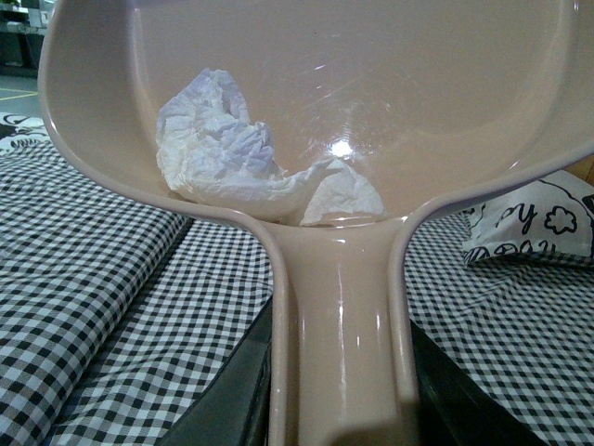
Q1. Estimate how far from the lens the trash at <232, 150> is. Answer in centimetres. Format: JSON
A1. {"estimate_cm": 12.6}

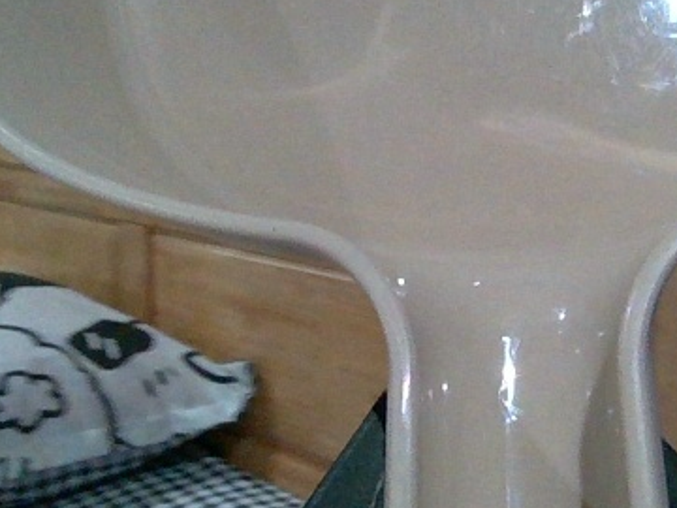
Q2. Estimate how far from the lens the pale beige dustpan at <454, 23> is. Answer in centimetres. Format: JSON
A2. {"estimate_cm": 16.7}

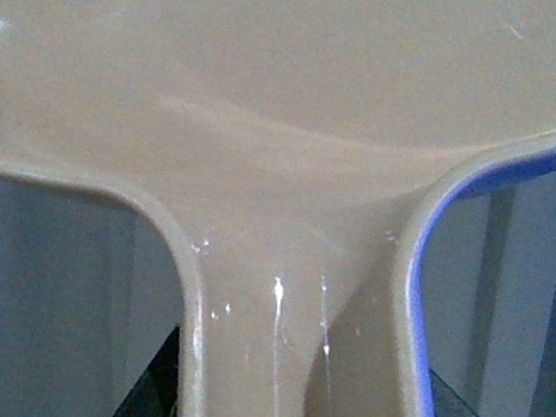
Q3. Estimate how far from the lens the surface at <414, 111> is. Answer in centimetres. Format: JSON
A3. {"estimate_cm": 15.9}

